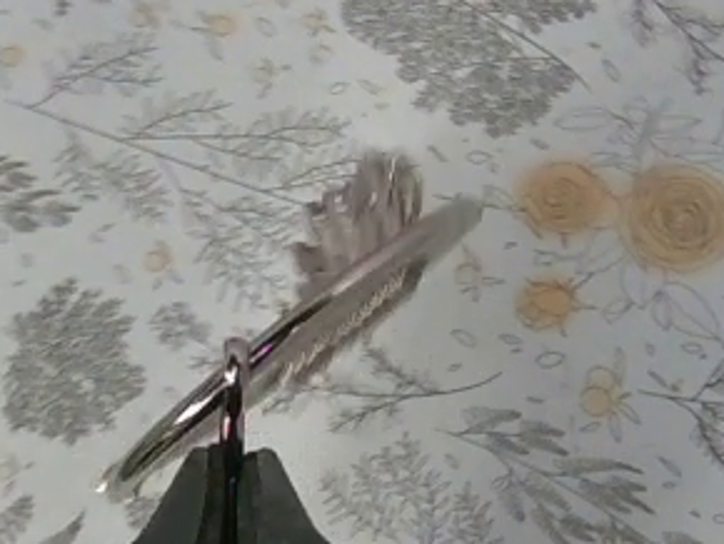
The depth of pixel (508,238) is 0.367 meters.
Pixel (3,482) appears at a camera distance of 0.360 meters.
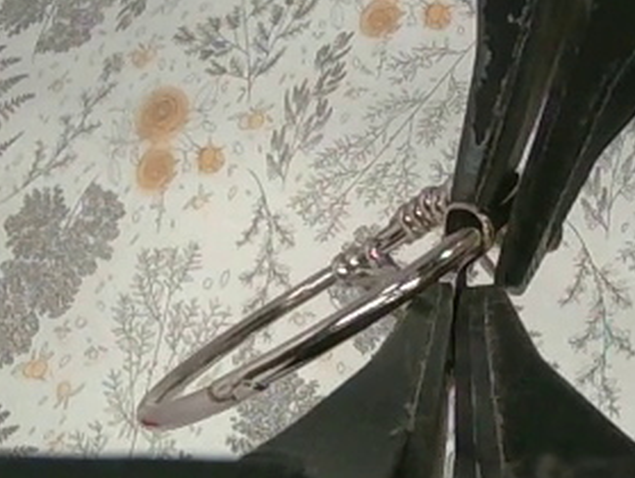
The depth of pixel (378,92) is 0.556 meters.
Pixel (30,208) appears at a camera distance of 0.628 meters.
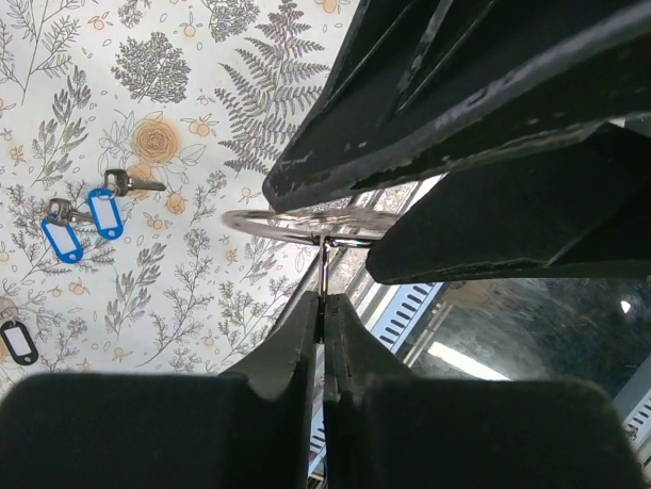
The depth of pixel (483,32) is 0.072 meters.
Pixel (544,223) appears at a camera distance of 0.106 meters.
